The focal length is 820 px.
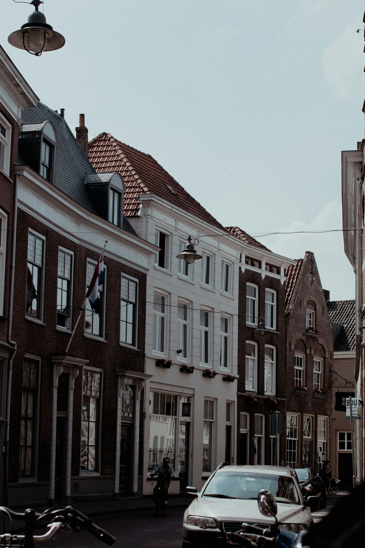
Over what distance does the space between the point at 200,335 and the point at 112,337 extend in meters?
7.86

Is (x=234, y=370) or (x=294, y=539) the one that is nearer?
(x=294, y=539)

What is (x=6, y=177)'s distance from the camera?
2099cm

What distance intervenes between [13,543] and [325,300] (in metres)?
45.6

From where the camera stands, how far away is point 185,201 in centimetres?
3527

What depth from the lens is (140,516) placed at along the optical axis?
21.7 m

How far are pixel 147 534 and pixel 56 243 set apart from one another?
10.1 meters

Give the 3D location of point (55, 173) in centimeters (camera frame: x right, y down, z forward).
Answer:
(-388, -306, 2510)

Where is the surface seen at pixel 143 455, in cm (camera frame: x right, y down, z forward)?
(-138, 643, 2902)

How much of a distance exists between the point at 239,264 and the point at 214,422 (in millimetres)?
7392

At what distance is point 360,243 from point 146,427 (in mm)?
10287

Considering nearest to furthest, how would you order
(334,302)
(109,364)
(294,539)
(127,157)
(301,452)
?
(294,539)
(109,364)
(127,157)
(301,452)
(334,302)

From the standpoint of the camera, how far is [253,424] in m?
38.1

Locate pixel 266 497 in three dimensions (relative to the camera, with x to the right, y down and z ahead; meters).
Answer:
(0.58, 1.54, 5.62)

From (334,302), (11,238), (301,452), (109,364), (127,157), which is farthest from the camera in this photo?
(334,302)

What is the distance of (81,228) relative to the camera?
2577 centimetres

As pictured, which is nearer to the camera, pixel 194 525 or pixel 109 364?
pixel 194 525

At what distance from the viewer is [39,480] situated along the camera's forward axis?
22.1 meters

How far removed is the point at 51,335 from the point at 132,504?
6131 millimetres

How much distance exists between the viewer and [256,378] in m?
38.9

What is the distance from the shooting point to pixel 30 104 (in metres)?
22.7

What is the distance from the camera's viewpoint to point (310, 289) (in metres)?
46.2

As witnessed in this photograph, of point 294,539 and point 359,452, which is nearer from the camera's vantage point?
point 294,539
